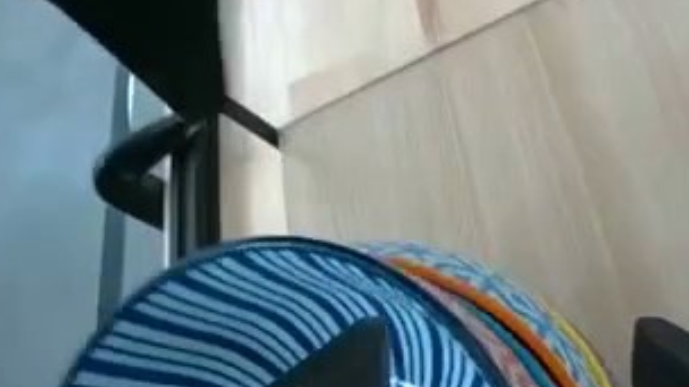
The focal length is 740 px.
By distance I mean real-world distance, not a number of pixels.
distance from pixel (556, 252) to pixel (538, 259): 0.007 metres
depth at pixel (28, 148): 2.235 metres
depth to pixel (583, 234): 0.252 metres
